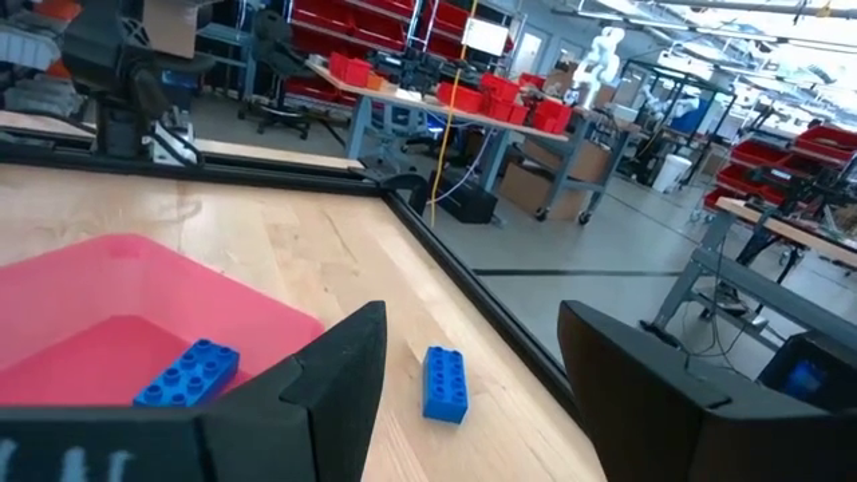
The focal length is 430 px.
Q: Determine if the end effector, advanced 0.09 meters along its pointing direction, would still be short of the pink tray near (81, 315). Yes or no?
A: Yes
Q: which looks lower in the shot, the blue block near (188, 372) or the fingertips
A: The blue block near (188, 372)
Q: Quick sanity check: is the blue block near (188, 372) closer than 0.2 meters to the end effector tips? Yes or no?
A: No
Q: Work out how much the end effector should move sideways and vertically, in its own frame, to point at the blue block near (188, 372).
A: Left by 0.171 meters, then down by 0.123 meters
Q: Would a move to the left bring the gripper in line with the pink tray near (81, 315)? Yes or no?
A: Yes
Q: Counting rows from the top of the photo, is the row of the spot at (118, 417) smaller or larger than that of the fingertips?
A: Larger
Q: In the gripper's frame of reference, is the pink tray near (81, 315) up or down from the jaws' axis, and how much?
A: Down by 0.099 meters
